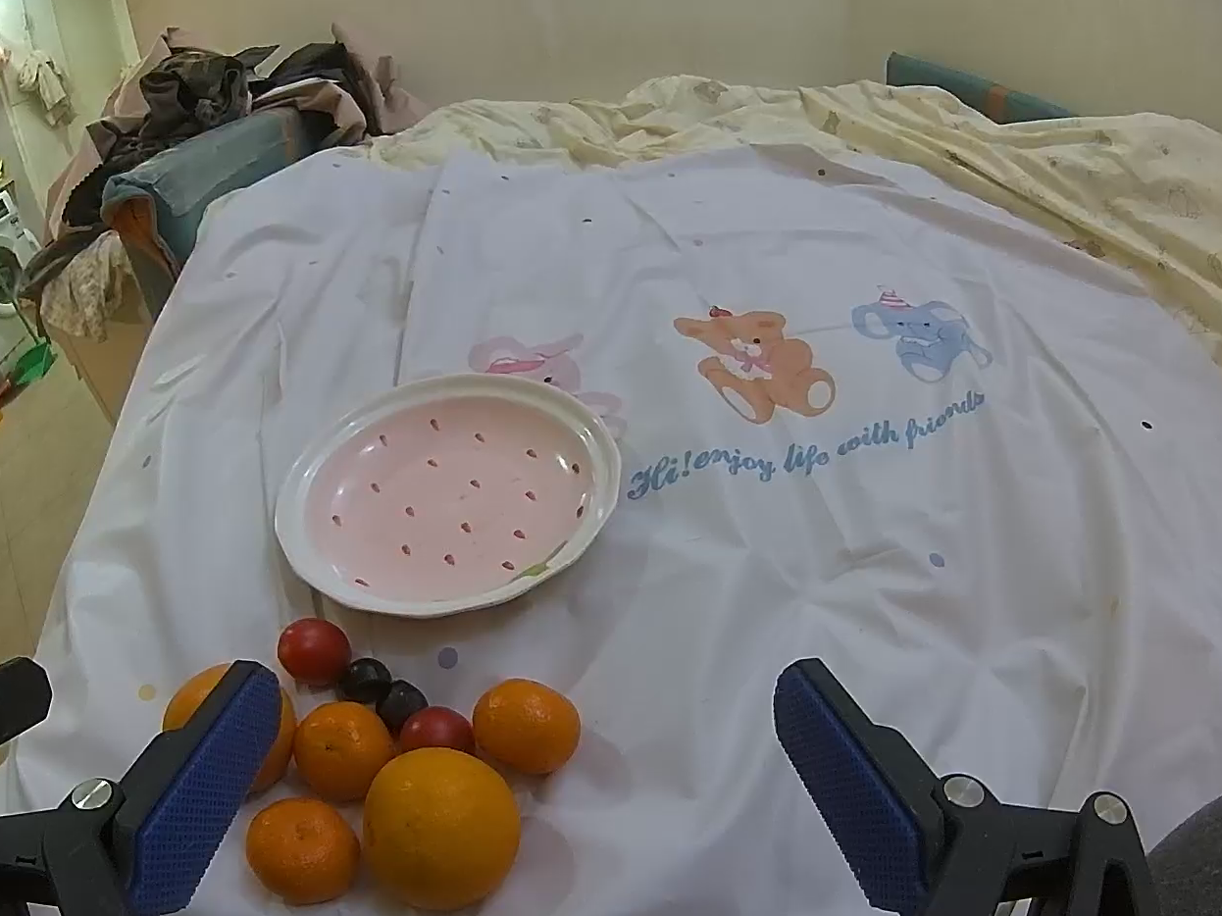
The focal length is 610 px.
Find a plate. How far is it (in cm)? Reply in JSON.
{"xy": [456, 490], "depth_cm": 36.9}
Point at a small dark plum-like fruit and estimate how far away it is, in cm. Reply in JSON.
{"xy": [402, 702], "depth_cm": 25.4}
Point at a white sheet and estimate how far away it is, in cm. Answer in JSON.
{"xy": [1050, 517], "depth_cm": 26.2}
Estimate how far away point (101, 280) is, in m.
0.679
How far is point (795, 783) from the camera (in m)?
0.203
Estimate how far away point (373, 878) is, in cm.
19.7
